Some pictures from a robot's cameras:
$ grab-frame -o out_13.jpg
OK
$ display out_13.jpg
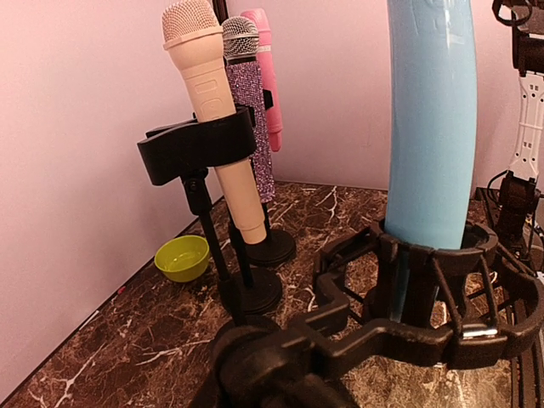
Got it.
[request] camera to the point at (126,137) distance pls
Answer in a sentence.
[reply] It's roughly 22.0 inches from the lens.
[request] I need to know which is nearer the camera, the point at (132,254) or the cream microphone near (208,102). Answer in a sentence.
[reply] That would be the cream microphone near (208,102).
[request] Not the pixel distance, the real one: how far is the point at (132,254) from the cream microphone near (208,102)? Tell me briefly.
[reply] Looks like 19.6 inches.
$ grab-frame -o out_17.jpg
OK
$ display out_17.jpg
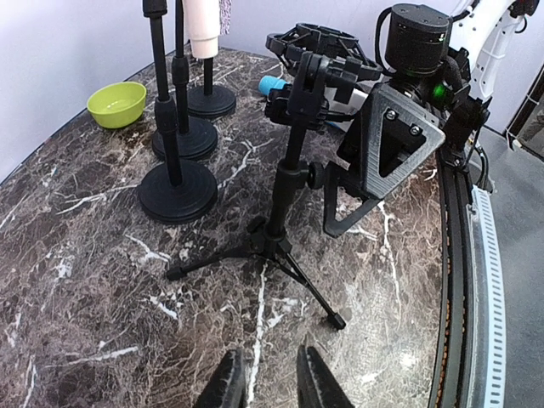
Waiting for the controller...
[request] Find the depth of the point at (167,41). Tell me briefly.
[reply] About 27.7 inches.
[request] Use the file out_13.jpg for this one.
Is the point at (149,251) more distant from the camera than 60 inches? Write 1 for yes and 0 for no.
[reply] 0
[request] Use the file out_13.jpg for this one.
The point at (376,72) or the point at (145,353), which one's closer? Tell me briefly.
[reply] Looks like the point at (145,353).
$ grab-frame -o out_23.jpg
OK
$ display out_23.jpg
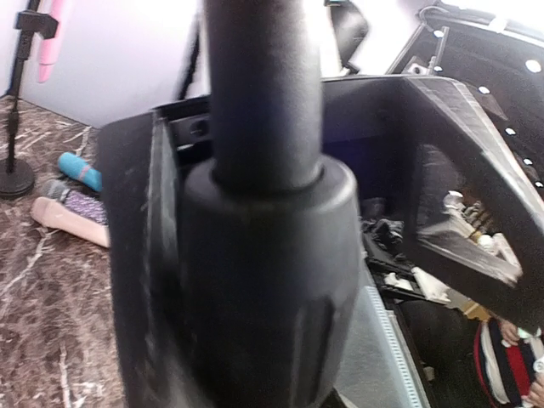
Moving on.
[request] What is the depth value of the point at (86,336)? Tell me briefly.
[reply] Somewhere near 12.7 inches.
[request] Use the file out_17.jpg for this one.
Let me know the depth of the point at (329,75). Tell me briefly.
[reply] Depth: 6.2 inches.
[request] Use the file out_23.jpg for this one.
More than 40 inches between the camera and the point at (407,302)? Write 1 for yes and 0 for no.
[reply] 0
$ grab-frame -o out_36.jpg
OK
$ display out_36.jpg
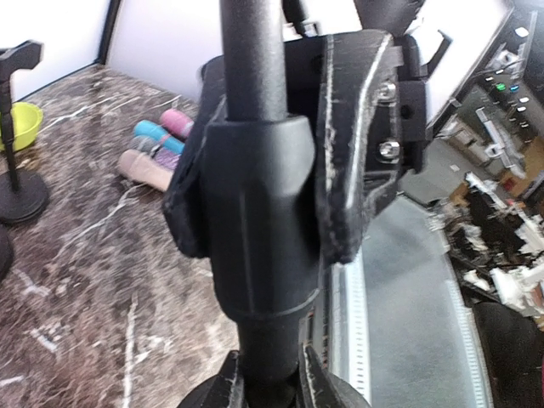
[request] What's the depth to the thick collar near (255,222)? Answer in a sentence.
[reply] The depth is 2.2 inches.
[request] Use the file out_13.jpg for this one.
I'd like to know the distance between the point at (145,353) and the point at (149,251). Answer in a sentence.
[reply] That's roughly 11.4 inches.
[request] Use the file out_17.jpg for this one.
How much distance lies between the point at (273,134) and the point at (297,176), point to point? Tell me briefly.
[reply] Approximately 11.1 inches.
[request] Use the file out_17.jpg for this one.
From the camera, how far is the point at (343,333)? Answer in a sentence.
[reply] It's roughly 11.5 inches from the lens.
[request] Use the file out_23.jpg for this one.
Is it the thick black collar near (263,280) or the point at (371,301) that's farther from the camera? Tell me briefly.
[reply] Looks like the point at (371,301).
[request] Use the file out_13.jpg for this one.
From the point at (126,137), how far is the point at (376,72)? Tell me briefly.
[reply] approx 24.5 inches
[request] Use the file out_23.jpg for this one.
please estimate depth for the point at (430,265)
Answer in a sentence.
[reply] It's 3.3 inches away.
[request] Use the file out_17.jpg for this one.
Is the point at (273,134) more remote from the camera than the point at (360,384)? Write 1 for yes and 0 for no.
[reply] 1
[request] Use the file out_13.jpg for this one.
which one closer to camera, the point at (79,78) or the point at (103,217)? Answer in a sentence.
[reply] That would be the point at (79,78).
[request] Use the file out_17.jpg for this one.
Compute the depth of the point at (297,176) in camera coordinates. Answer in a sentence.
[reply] The camera is 9.2 inches from the point at (297,176).
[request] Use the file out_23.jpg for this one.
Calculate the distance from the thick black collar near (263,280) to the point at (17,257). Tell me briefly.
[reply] Around 19.1 inches, point to point.
